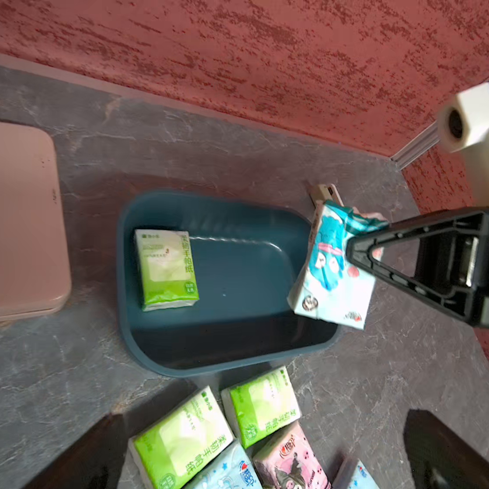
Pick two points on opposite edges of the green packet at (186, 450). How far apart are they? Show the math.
Actual size: about 5.1 cm
Opposite edges: (163, 417), (200, 470)
Size in the image = sqrt((200 - 163)^2 + (470 - 417)^2) = 65 px
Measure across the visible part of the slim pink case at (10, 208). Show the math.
Actual size: about 16.4 cm
Opposite edges: (9, 124), (12, 319)
Size in the image = sqrt((12 - 9)^2 + (319 - 124)^2) = 195 px
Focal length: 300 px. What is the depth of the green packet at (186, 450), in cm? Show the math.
Depth = focal length * actual size / size in the image = 300 * 5.1 / 65 = 23.5 cm
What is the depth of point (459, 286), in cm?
17.8
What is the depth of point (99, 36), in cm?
35.3
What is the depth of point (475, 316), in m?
0.174
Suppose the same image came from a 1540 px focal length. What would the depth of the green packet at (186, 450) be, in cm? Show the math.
Depth = focal length * actual size / size in the image = 1540 * 5.1 / 65 = 120.8 cm
